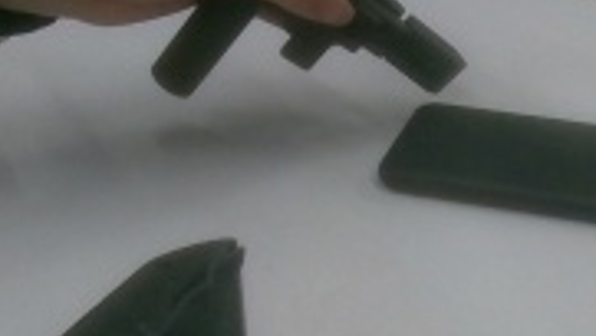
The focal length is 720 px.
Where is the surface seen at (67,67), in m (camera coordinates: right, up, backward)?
(-0.134, 0.059, -0.479)

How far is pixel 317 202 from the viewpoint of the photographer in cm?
33.2

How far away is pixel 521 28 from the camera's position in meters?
0.489

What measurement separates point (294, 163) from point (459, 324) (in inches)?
5.36

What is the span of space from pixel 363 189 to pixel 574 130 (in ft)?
0.371

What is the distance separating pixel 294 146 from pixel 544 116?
138 mm

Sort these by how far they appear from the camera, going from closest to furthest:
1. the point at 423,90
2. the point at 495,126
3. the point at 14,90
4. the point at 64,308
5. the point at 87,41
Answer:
the point at 64,308 < the point at 495,126 < the point at 423,90 < the point at 14,90 < the point at 87,41

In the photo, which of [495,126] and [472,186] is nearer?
[472,186]

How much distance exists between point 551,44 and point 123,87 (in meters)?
0.269

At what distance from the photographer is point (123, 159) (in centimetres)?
37.9

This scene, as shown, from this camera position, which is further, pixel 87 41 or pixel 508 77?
pixel 87 41

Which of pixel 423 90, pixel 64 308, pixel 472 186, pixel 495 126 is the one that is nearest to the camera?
pixel 64 308

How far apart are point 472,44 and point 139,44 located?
0.216 meters

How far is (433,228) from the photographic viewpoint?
0.307m

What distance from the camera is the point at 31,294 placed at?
0.977 feet

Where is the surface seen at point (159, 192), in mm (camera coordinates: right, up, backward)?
(-61, -12, -350)

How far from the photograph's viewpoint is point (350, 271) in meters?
0.289

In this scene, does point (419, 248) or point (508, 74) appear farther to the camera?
point (508, 74)

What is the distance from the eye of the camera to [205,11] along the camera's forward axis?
1.206ft

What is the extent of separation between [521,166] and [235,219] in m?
0.133

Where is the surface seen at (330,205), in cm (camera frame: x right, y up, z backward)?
(1.6, -1.7, -32.9)

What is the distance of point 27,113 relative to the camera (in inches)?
16.85

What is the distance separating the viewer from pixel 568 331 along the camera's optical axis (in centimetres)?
24.5
